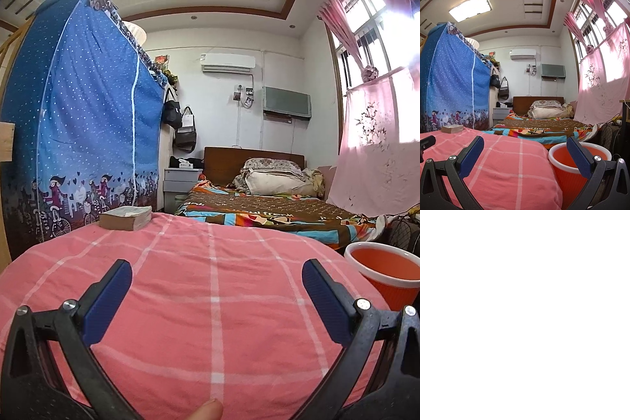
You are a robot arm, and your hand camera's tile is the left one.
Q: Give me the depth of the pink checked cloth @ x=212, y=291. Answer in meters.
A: 0.222 m, roughly.
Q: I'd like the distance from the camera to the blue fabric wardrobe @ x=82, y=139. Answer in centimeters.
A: Approximately 73.3 cm.
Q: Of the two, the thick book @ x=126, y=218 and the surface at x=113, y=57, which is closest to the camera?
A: Closer: the thick book @ x=126, y=218
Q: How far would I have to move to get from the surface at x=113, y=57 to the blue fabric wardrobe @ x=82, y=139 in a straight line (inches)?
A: Roughly 22.4 in.
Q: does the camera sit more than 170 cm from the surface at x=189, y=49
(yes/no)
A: yes
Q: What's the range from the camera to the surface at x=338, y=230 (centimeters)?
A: That's 75.2 cm.
